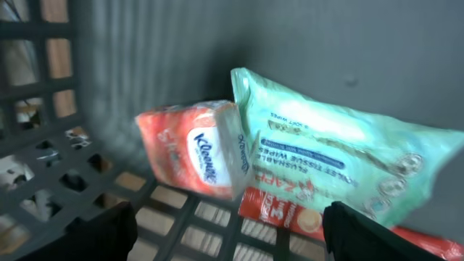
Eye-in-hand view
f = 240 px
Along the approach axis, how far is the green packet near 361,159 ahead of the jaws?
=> 4.0 cm
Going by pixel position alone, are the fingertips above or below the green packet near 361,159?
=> below
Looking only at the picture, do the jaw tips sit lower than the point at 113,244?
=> no
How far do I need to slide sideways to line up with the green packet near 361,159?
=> 7.3 cm right
